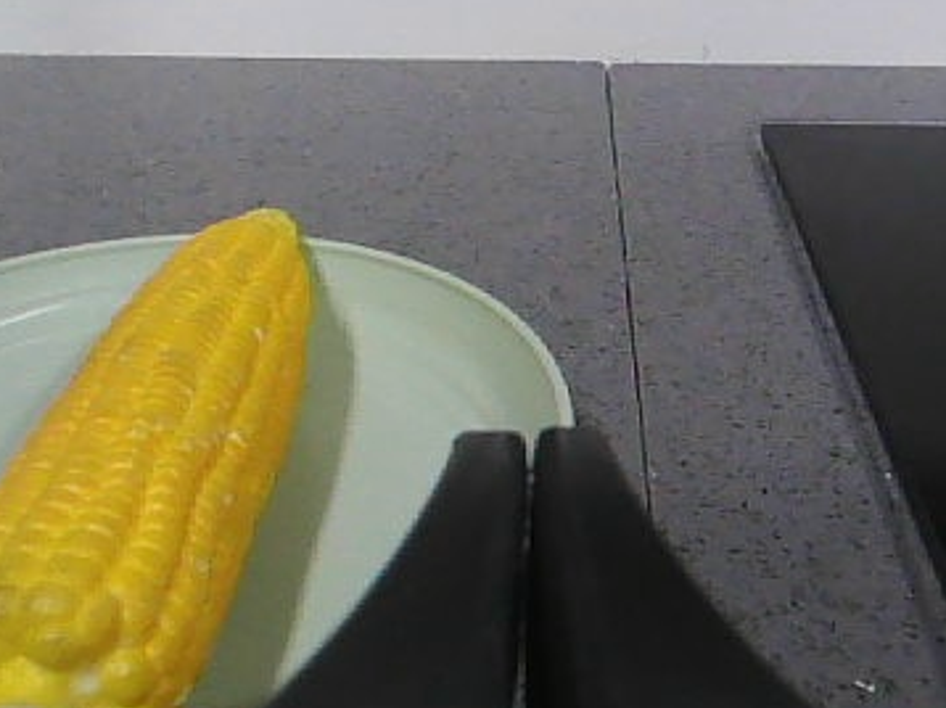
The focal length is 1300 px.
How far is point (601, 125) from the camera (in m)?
0.556
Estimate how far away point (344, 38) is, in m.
0.652
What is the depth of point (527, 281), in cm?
41.8
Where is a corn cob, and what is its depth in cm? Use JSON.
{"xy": [77, 603], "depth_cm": 21.9}
